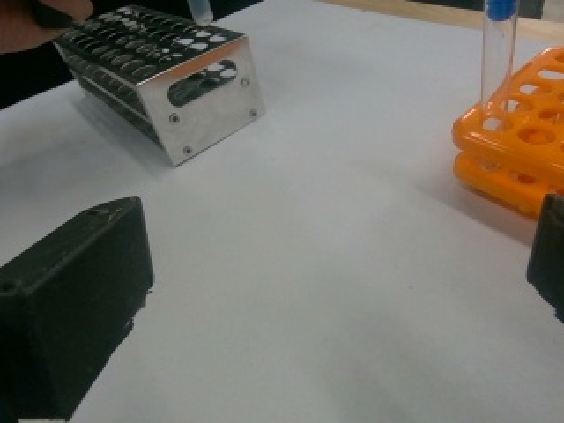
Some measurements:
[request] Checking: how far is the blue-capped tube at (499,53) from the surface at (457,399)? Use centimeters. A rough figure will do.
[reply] About 16 centimeters.
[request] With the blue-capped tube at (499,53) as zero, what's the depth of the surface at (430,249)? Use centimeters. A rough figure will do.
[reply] About 4 centimeters.
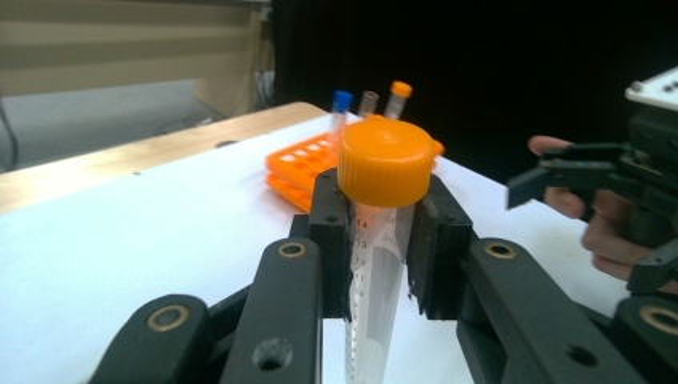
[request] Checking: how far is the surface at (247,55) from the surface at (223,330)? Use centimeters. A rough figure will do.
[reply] About 193 centimeters.
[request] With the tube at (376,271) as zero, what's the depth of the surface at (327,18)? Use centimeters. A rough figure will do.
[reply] About 128 centimeters.
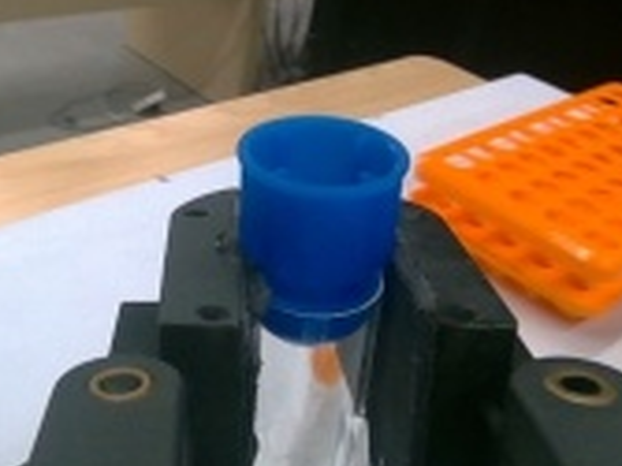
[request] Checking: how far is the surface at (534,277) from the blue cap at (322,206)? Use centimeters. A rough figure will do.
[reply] About 37 centimeters.
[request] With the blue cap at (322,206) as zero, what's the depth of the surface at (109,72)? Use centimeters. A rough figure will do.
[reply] About 212 centimeters.
